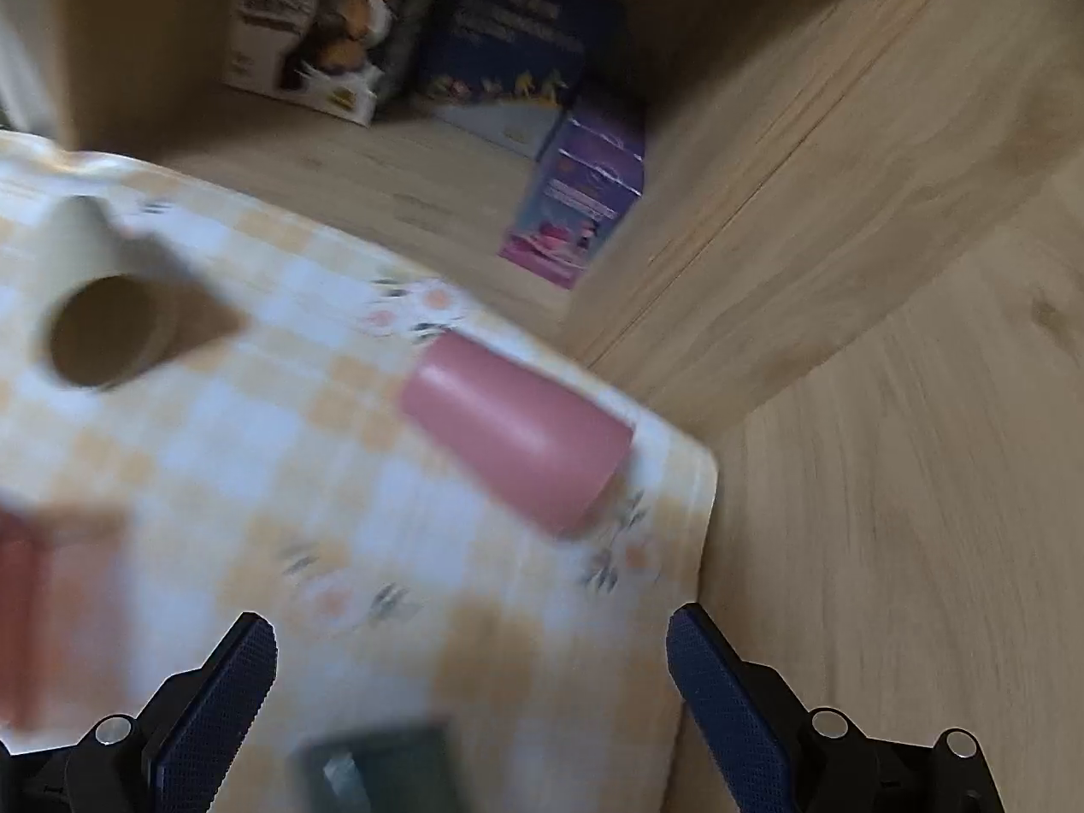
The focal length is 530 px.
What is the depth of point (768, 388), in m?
0.300
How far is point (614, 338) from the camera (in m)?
0.313
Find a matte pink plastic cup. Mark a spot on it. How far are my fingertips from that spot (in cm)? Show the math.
Where the fingertips would meet: pixel (469, 625), depth ≈ 12.9 cm
Matte pink plastic cup: pixel (544, 449), depth ≈ 24.0 cm
Forward = object depth - fingertip depth = 24.0 - 12.9 = 11.1 cm
Right of the fingertips ≈ 3.5 cm
Down from the fingertips ≈ -5.1 cm
Total distance = √(forward² + right² + down²) = √(11.1² + 3.5² + (-5.1)²) = 12.7 cm
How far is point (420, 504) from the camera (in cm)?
26.3
